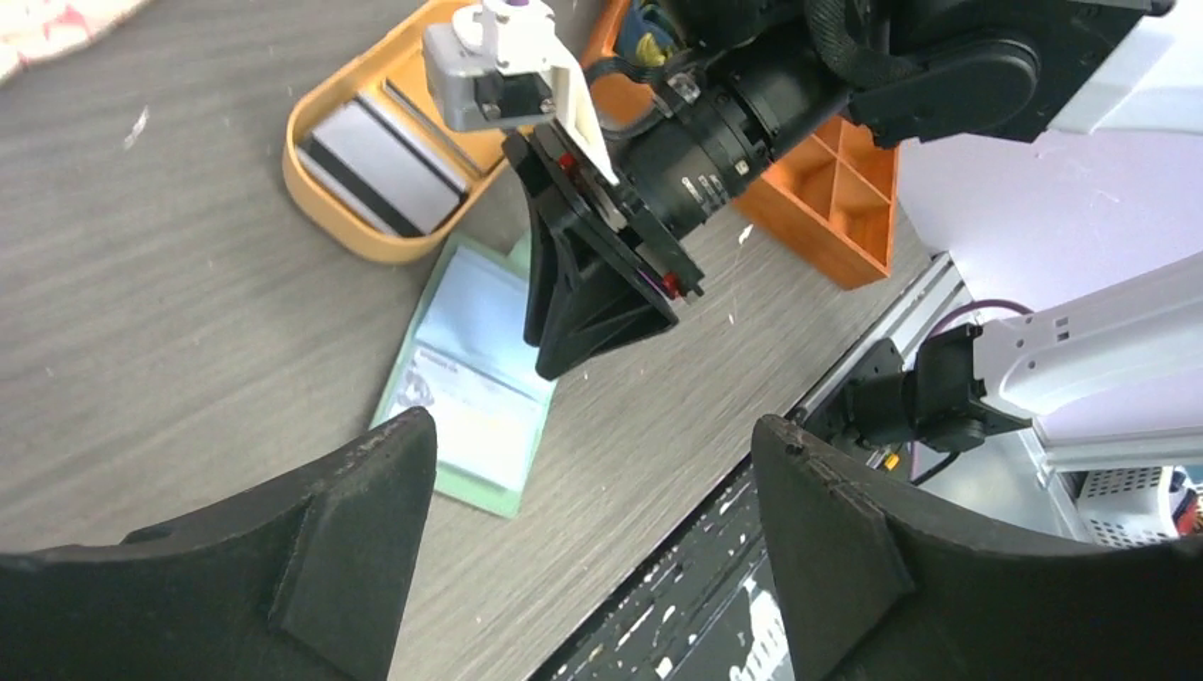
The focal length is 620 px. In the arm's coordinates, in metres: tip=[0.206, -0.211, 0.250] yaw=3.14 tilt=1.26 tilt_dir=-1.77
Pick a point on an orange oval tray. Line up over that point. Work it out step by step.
Orange oval tray: pixel (301, 183)
Where the gripper would land: (370, 493)
Offset right in the image ≈ -0.063 m
Offset up in the image ≈ 0.157 m
Image right, in the arm's axes = (cos(yaw), sin(yaw)) = (cos(3.14), sin(3.14)) = (-1.000, 0.002)
Image up, in the arm's axes = (-sin(yaw), cos(yaw)) = (-0.002, -1.000)
Move = offset right * image right + offset up * image up = -0.063 * (-1.000, 0.002) + 0.157 * (-0.002, -1.000) = (0.063, -0.157) m
New position = tip + move = (0.206, -0.211) + (0.063, -0.157) = (0.269, -0.368) m
Length of the move = sqrt(0.063^2 + (-0.157)^2) = 0.169 m
Lined up already (within 0.02 m)? 0.169 >= 0.02, so no
